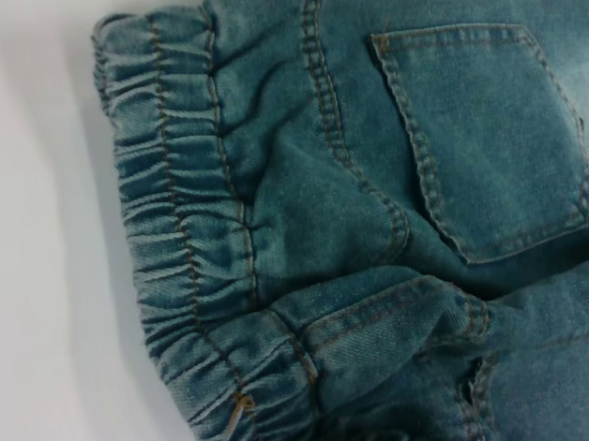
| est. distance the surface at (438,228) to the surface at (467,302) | 38 mm |
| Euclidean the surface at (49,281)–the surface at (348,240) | 113 mm |
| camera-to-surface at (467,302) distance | 242 mm |
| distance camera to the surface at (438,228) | 263 mm |
